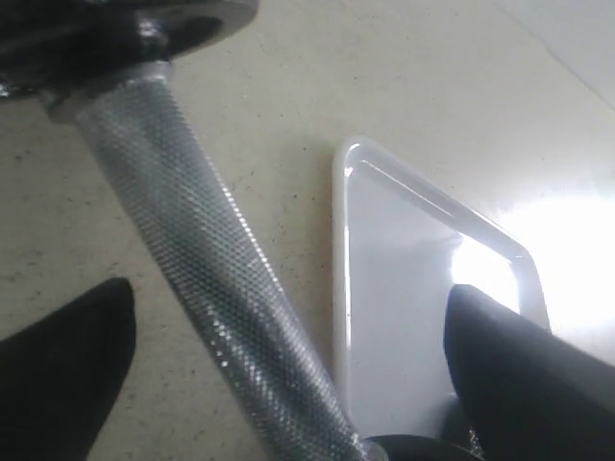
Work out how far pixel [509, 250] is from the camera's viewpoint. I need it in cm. 38.4 cm
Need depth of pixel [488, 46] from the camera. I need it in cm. 53.9 cm
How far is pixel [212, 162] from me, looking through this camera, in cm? 20.1 cm
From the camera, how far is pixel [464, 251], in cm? 33.2 cm
